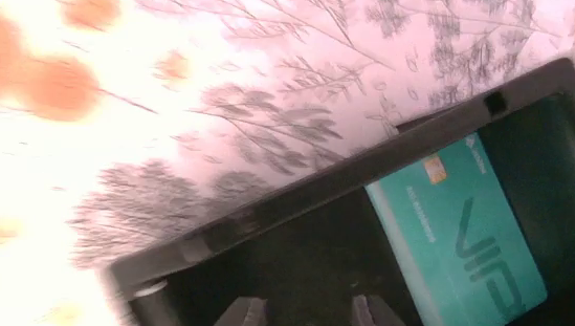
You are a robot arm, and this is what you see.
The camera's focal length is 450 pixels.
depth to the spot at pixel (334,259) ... 8.4 inches
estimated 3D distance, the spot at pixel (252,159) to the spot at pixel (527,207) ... 5.0 inches
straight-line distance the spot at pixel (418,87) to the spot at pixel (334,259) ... 3.8 inches
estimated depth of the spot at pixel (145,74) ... 8.2 inches
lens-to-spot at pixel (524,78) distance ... 5.8 inches
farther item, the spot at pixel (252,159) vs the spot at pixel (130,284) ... the spot at pixel (252,159)
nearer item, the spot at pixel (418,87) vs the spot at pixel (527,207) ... the spot at pixel (527,207)
